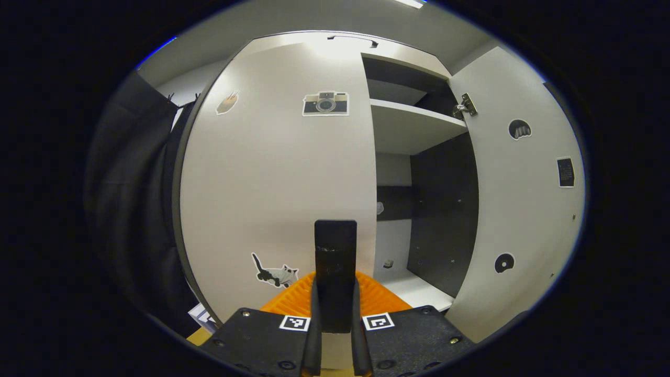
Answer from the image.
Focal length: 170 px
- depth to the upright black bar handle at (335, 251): 13.5 centimetres
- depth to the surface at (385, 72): 27.9 centimetres
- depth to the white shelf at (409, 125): 26.9 centimetres
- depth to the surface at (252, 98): 19.8 centimetres
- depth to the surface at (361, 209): 17.9 centimetres
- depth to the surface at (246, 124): 19.3 centimetres
